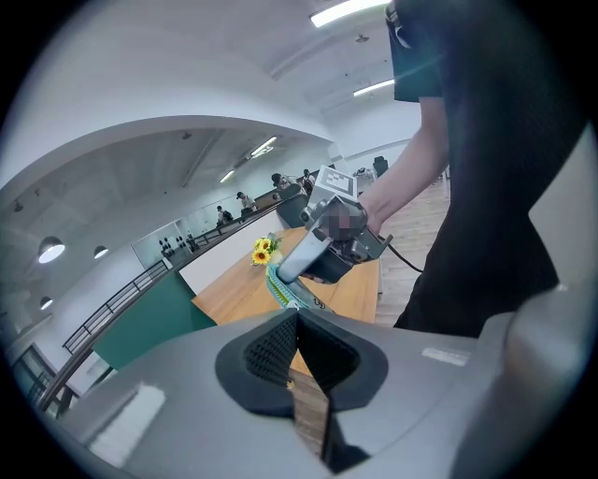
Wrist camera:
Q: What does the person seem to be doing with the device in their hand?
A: Handling an item with a hand-held gripper
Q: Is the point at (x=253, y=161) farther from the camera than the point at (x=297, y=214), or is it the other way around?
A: The point at (x=253, y=161)
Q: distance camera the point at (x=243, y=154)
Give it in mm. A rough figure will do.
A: Roughly 4572 millimeters
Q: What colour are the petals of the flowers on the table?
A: The petals are yellow.
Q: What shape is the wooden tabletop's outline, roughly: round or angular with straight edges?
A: Angular with straight edges
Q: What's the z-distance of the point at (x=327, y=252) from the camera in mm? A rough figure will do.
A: Roughly 218 millimeters
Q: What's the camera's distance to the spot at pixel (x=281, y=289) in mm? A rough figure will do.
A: Roughly 155 millimeters
